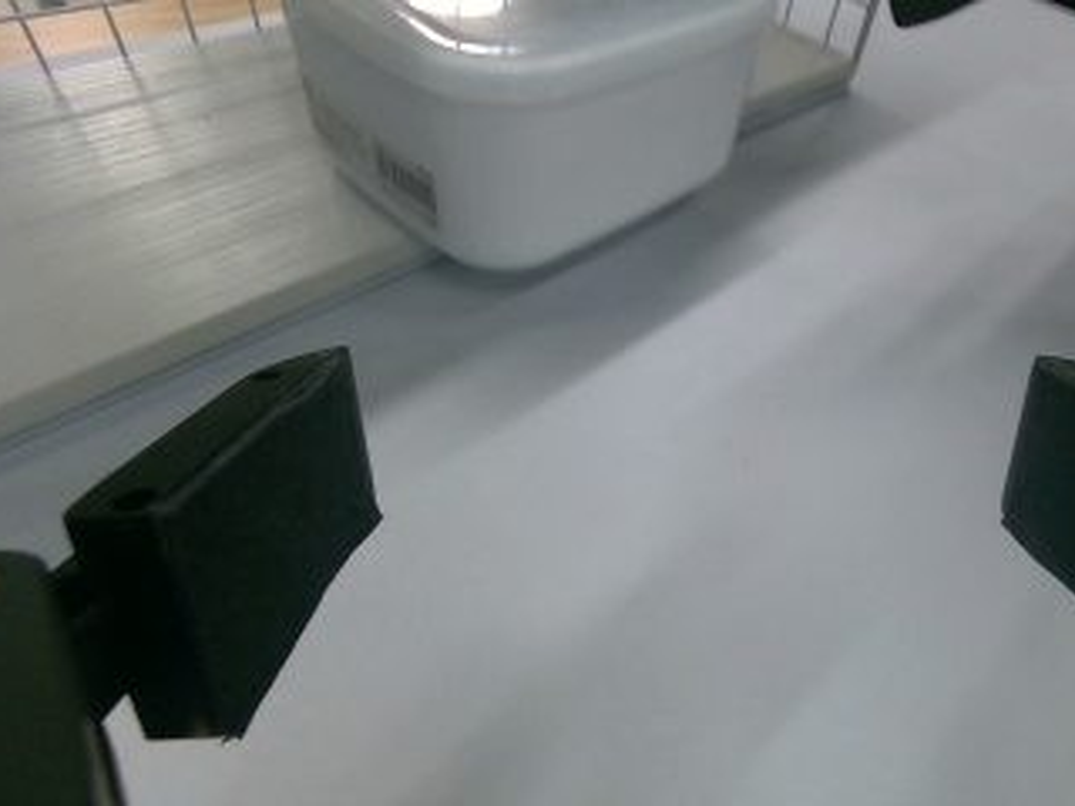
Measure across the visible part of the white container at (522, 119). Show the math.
Actual size ~ 12.6 cm
Edge pixels: (320, 134), (734, 134)
Apparent size = 734 - 320 = 414 px
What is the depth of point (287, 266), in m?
0.202
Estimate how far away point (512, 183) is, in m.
0.185
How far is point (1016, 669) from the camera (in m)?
0.164
